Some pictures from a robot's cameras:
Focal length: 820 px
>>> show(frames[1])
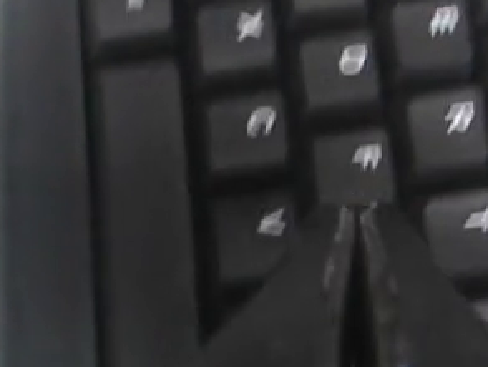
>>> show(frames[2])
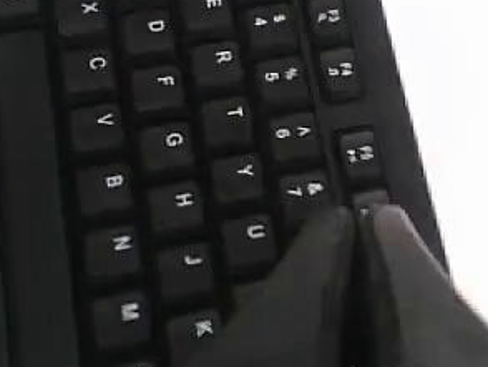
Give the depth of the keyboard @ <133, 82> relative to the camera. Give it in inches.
9.8 inches.
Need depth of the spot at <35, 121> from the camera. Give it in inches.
9.8 inches.
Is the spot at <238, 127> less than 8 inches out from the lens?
No.
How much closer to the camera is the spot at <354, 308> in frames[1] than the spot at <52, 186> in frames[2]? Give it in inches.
5.7 inches.
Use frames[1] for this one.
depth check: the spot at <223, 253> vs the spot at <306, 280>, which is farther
The spot at <223, 253>.
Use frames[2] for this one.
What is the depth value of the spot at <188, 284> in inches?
9.4 inches.
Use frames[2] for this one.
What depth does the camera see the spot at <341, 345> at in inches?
3.3 inches.
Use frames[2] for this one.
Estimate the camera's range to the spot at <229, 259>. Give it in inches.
9.4 inches.
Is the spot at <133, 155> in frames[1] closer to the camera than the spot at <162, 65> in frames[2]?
Yes.
